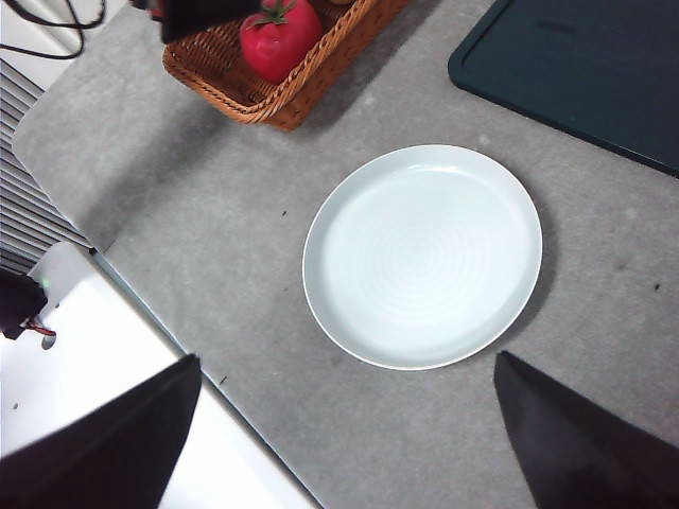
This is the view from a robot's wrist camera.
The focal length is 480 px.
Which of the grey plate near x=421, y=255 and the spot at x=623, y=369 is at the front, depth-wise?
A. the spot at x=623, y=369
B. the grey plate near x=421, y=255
A. the spot at x=623, y=369

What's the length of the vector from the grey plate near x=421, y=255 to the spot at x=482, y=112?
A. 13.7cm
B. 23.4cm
A. 13.7cm

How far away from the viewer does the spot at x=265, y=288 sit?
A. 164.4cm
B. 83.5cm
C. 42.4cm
C. 42.4cm

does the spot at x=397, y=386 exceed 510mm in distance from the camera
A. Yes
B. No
B. No

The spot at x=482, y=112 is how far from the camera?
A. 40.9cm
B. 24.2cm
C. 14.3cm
A. 40.9cm

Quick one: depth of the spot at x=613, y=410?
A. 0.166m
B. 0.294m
B. 0.294m

